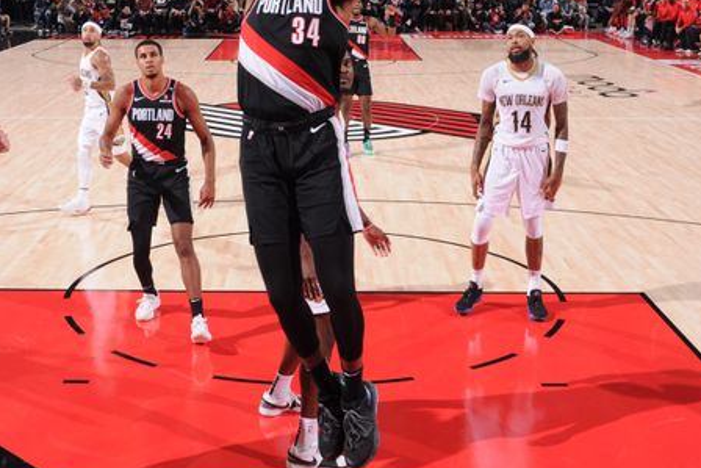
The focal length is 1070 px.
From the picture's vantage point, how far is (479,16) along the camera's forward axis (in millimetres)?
28014

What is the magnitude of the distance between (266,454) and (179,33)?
23.1 m

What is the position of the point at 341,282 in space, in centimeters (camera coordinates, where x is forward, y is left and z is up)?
(400, 3, -18)

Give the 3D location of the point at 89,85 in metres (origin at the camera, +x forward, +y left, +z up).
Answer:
(9.27, 2.30, 1.31)

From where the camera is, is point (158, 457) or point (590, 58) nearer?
point (158, 457)

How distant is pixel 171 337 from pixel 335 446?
7.98 feet

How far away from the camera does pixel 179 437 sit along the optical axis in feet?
16.9

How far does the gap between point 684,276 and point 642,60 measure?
15.0 m

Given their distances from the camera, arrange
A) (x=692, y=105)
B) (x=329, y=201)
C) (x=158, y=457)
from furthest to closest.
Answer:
(x=692, y=105) > (x=158, y=457) > (x=329, y=201)

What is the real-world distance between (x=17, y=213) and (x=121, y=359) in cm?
388

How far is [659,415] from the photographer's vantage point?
18.3 feet

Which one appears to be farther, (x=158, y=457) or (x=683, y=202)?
(x=683, y=202)

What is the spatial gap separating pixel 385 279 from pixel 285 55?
401cm

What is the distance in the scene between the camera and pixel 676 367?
622cm

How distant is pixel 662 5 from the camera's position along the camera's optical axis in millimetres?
24249

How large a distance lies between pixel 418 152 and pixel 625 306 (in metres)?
5.49

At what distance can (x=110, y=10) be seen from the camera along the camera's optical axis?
2710cm

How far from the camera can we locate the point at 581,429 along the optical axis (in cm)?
538

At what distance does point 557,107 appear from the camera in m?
6.89

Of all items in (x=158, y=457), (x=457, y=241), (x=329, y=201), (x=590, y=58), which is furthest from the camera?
(x=590, y=58)

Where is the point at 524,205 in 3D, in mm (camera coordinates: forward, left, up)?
(7015, -1125, 185)

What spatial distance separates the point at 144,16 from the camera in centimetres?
2671

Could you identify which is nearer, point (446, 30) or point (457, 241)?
point (457, 241)
